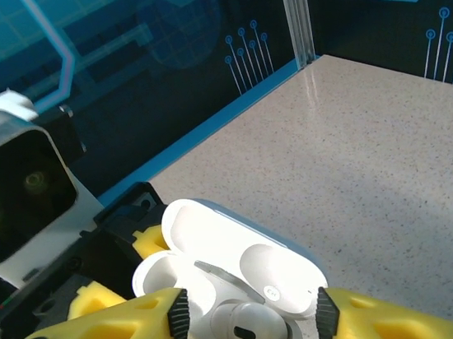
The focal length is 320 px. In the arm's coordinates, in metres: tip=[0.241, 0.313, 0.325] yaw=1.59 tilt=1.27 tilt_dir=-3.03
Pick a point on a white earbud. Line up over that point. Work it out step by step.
White earbud: at (245, 324)
Going straight down, the gripper lands at: (256, 310)
Offset right in the picture ≈ -0.004 m
Offset up in the picture ≈ -0.004 m
Picture right, in the arm's axes = (cos(yaw), sin(yaw)) = (cos(1.59), sin(1.59)) = (-0.019, 1.000)
Picture up, in the arm's axes = (-sin(yaw), cos(yaw)) = (-1.000, -0.019)
Move = offset right * picture right + offset up * picture up = -0.004 * (-0.019, 1.000) + (-0.004) * (-1.000, -0.019) = (0.004, -0.004) m
New position = tip + move = (0.241, 0.313) + (0.004, -0.004) = (0.245, 0.309) m
Length of the move = sqrt(0.004^2 + (-0.004)^2) = 0.006 m
Already lined up (within 0.02 m)? 0.006 < 0.02, so yes
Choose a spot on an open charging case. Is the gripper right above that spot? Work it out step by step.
Open charging case: at (160, 275)
Going straight down, the gripper lands at: (256, 310)
Offset right in the picture ≈ -0.034 m
Offset up in the picture ≈ 0.016 m
Picture right, in the arm's axes = (cos(yaw), sin(yaw)) = (cos(1.59), sin(1.59)) = (-0.019, 1.000)
Picture up, in the arm's axes = (-sin(yaw), cos(yaw)) = (-1.000, -0.019)
Move = offset right * picture right + offset up * picture up = -0.034 * (-0.019, 1.000) + 0.016 * (-1.000, -0.019) = (-0.015, -0.034) m
New position = tip + move = (0.241, 0.313) + (-0.015, -0.034) = (0.226, 0.279) m
Length of the move = sqrt((-0.015)^2 + (-0.034)^2) = 0.037 m
Lined up (within 0.02 m)? 0.037 >= 0.02, so no
